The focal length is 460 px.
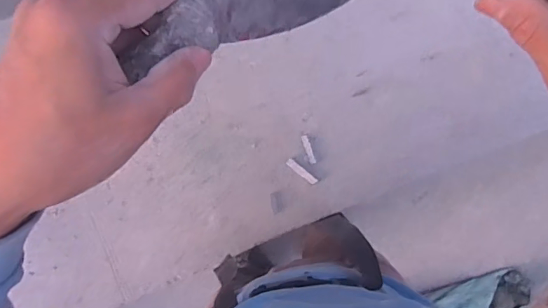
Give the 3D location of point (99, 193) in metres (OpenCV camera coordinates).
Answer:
(-0.246, 0.058, 0.664)

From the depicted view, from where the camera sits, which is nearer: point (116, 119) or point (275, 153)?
point (116, 119)

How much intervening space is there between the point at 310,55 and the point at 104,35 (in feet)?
1.632

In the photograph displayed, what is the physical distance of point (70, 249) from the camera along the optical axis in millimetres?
658

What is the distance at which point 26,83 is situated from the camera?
0.193 metres

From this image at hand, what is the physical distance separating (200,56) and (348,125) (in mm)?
473

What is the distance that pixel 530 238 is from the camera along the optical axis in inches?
58.02

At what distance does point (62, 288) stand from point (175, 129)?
27.1cm

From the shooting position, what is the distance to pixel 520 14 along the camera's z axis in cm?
20.8

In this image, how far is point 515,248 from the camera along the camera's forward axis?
4.911 ft

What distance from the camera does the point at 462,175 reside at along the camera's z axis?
144.0 cm

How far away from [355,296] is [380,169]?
0.350 m

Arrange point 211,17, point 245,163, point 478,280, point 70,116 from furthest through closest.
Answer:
point 478,280, point 245,163, point 211,17, point 70,116

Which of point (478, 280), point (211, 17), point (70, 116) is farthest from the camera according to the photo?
point (478, 280)

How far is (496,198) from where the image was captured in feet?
4.767

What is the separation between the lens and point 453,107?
68.5 cm

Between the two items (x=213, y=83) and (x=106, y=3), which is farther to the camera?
(x=213, y=83)

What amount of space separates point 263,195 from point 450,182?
0.978 meters

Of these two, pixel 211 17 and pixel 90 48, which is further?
pixel 211 17

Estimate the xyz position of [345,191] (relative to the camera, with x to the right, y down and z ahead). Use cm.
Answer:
(10.8, 5.6, 67.9)

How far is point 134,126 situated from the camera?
0.214 metres

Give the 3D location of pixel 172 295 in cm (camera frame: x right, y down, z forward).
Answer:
(-33.1, 46.6, 150.4)

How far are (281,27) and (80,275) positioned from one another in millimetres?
532
